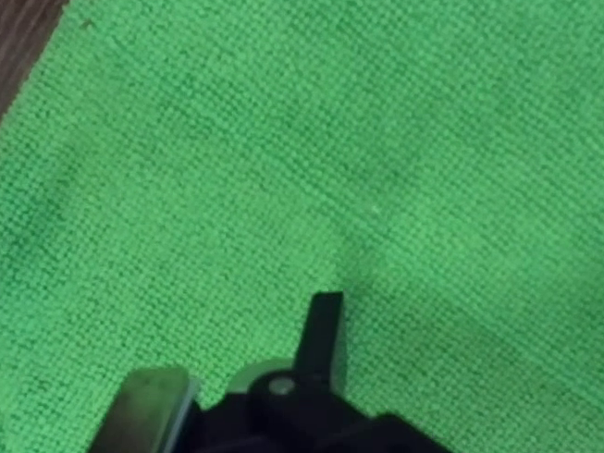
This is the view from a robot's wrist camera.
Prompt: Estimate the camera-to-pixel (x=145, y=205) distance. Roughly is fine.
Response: 171 millimeters

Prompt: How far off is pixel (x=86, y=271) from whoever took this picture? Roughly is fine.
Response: 175 millimeters

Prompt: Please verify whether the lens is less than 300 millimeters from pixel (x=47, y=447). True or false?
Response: True

